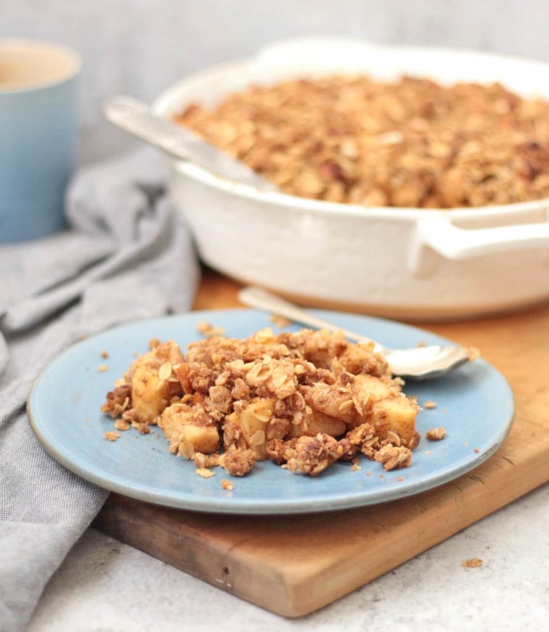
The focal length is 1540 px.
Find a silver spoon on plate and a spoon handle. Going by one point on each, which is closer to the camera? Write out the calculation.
Silver spoon on plate: at (395, 357), depth ≈ 71.5 cm
Spoon handle: at (179, 141), depth ≈ 84.8 cm
Depths: 71.5 < 84.8
Closer: silver spoon on plate
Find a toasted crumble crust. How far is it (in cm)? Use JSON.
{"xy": [266, 400], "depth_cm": 64.4}
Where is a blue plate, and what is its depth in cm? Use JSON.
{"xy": [266, 484], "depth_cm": 62.6}
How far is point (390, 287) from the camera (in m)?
0.799
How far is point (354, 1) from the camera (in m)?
1.128
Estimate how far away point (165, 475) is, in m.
0.632
